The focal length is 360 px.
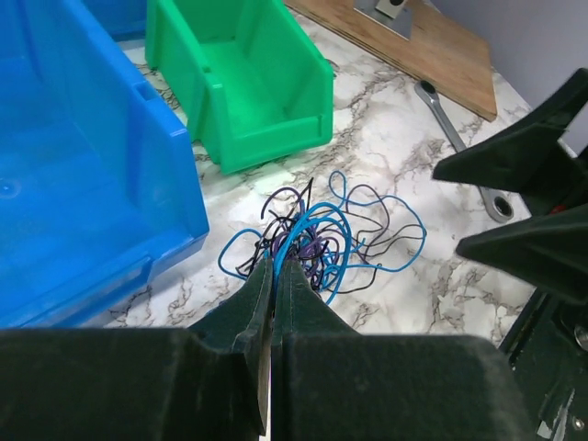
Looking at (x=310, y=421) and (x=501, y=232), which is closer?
(x=310, y=421)

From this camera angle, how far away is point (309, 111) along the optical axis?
0.348 m

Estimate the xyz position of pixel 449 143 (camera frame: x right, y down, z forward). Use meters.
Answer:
(0.208, -0.110, 0.486)

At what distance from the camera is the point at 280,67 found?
0.358 metres

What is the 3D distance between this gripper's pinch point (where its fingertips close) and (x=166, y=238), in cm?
9.6

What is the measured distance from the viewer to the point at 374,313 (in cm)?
31.3

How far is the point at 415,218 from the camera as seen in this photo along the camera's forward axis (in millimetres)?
391

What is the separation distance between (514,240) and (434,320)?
0.147 m

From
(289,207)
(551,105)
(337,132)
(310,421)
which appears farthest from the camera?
(337,132)

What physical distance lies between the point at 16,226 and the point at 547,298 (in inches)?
20.17

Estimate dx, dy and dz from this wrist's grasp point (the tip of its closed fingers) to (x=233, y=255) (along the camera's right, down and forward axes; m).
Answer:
(-0.044, 0.006, 0.139)

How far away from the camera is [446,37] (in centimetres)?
61.4

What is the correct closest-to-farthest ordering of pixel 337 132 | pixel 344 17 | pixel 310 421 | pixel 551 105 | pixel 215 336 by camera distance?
pixel 310 421 → pixel 215 336 → pixel 551 105 → pixel 337 132 → pixel 344 17

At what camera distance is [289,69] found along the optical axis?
1.148ft

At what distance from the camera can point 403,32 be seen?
0.552m

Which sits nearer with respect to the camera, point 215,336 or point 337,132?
point 215,336

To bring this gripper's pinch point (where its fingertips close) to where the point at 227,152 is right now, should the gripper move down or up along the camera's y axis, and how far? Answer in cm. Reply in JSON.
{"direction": "up", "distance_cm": 7.5}

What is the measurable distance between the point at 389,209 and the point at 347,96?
162 mm

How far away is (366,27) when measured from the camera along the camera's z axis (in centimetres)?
51.9

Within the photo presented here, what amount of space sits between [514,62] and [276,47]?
0.540m

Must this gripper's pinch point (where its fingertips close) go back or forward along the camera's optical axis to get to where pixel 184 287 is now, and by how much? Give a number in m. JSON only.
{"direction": "forward", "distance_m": 0.112}

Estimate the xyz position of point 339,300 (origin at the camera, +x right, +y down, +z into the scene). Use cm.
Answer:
(3.7, 6.5, 30.7)

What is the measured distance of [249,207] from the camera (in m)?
0.315

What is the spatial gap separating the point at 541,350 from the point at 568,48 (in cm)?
52.8

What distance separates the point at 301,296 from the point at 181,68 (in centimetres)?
26.3

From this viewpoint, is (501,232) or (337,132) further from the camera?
(337,132)

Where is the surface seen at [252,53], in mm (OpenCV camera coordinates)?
(-48, -184, 386)
